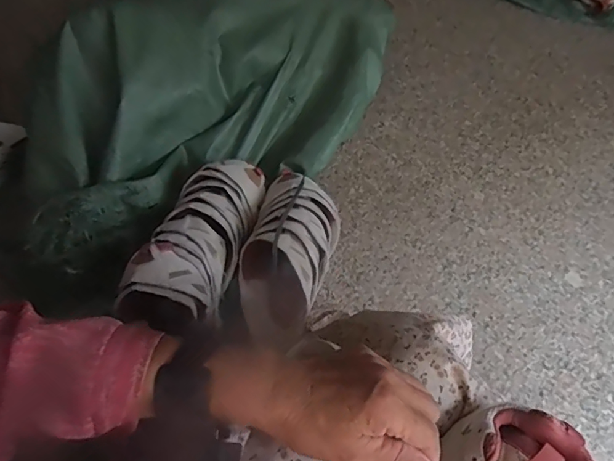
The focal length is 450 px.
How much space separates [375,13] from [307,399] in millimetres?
981

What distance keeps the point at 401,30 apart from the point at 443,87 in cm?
25.6

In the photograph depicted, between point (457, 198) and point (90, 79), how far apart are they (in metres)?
0.798

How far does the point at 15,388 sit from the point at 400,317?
312 mm

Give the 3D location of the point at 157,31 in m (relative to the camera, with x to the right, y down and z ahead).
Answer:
(-0.295, -0.395, 0.908)

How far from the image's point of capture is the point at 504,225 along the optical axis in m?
0.933

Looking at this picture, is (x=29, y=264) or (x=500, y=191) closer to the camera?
(x=29, y=264)

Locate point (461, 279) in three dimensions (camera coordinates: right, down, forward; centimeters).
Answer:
(31.2, 9.8, 87.7)

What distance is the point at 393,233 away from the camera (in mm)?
931

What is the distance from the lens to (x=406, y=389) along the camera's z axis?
1.012 ft

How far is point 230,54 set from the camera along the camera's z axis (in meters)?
0.967

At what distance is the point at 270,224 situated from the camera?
81.2cm

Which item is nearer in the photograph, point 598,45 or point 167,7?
point 167,7

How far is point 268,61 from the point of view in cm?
99.8

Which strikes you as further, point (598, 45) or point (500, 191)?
point (598, 45)

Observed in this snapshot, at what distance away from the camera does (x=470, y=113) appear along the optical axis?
1.095 metres

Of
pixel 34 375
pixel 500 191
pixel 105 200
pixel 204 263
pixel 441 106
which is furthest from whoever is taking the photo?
pixel 441 106

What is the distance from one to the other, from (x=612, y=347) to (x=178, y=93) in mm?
975

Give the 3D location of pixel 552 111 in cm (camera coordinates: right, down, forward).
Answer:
(62.4, -30.3, 109.4)

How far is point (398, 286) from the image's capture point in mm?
874

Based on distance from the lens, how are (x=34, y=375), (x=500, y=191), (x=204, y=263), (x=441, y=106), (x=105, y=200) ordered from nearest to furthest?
(x=34, y=375) < (x=204, y=263) < (x=105, y=200) < (x=500, y=191) < (x=441, y=106)

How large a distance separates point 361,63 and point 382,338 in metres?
0.758

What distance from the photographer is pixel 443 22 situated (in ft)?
4.162
